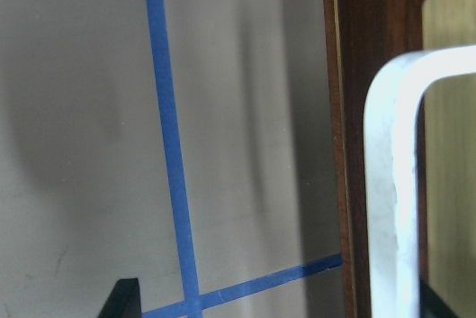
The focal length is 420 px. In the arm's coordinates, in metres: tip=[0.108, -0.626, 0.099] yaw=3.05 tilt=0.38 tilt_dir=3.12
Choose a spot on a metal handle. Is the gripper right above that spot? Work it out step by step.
Metal handle: pixel (391, 188)
Going straight down, the gripper lands at: (190, 216)
Offset right in the image ≈ 0.023 m
Offset up in the image ≈ 0.043 m
Image right, in the arm's axes = (cos(yaw), sin(yaw)) = (cos(3.05), sin(3.05)) = (-0.996, 0.091)
Image up, in the arm's axes = (-sin(yaw), cos(yaw)) = (-0.091, -0.996)
Move = offset right * image right + offset up * image up = 0.023 * (-0.996, 0.091) + 0.043 * (-0.091, -0.996) = (-0.027, -0.041) m
Target = tip + move = (0.108, -0.626) + (-0.027, -0.041) = (0.081, -0.667) m
Distance to move = sqrt((-0.027)^2 + (-0.041)^2) = 0.049 m
Lined up (within 0.02 m)? 0.049 >= 0.02, so no
